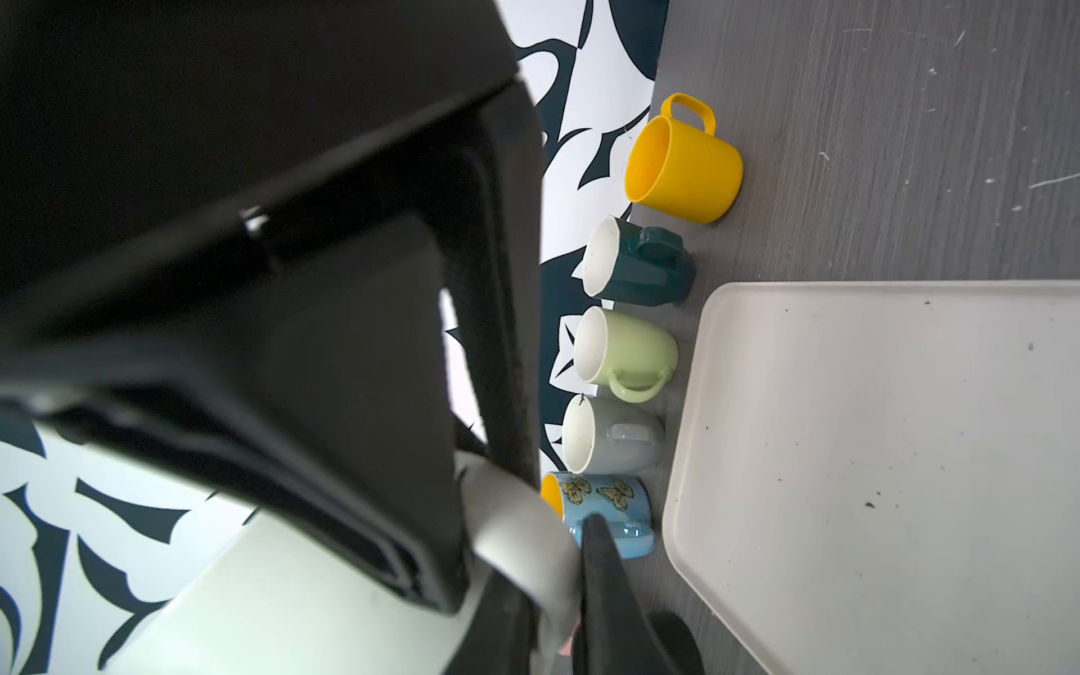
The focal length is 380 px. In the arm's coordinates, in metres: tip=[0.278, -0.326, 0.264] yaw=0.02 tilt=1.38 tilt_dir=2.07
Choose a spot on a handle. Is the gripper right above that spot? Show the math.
Handle: at (526, 543)
Going straight down, the gripper lands at: (1055, 559)
Offset right in the picture ~ 0.020 m (measured in the arm's xy plane; from this camera angle, the point appears left of the landing spot)
Offset up in the picture ~ -0.003 m
Picture right, in the arm's axes = (cos(yaw), sin(yaw)) = (cos(0.02), sin(0.02)) = (1.000, 0.020)
Picture up, in the arm's axes = (-sin(yaw), cos(yaw)) = (-0.020, 1.000)
Move = offset right * picture right + offset up * picture up = 0.020 * (1.000, 0.020) + (-0.003) * (-0.020, 1.000) = (0.020, -0.003) m
Goal = tip + move = (0.278, -0.326) + (0.020, -0.003) = (0.298, -0.329) m
Distance to move = sqrt(0.020**2 + (-0.003)**2) = 0.02022 m
Lined up (within 0.02 m)? 0.02022 >= 0.02, so no
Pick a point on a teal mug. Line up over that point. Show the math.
Teal mug: at (637, 274)
Going straight down, the gripper lands at: (1055, 559)
Offset right in the picture ~ -0.147 m
Offset up in the picture ~ 0.253 m
Picture right, in the arm's axes = (cos(yaw), sin(yaw)) = (cos(0.02), sin(0.02)) = (1.000, 0.020)
Picture up, in the arm's axes = (-sin(yaw), cos(yaw)) = (-0.020, 1.000)
Move = offset right * picture right + offset up * picture up = -0.147 * (1.000, 0.020) + 0.253 * (-0.020, 1.000) = (-0.152, 0.250) m
Goal = tip + move = (0.278, -0.326) + (-0.152, 0.250) = (0.126, -0.076) m
Distance to move = sqrt((-0.152)**2 + 0.250**2) = 0.293 m
Lined up before the move (within 0.02 m)? 0.293 >= 0.02, so no
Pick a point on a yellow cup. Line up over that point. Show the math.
Yellow cup: at (684, 166)
Going straight down, the gripper lands at: (1055, 559)
Offset right in the picture ~ -0.058 m
Offset up in the picture ~ 0.311 m
Picture right, in the arm's axes = (cos(yaw), sin(yaw)) = (cos(0.02), sin(0.02)) = (1.000, 0.020)
Picture up, in the arm's axes = (-sin(yaw), cos(yaw)) = (-0.020, 1.000)
Move = offset right * picture right + offset up * picture up = -0.058 * (1.000, 0.020) + 0.311 * (-0.020, 1.000) = (-0.064, 0.310) m
Goal = tip + move = (0.278, -0.326) + (-0.064, 0.310) = (0.214, -0.016) m
Distance to move = sqrt((-0.064)**2 + 0.310**2) = 0.317 m
Lined up before the move (within 0.02 m)? 0.317 >= 0.02, so no
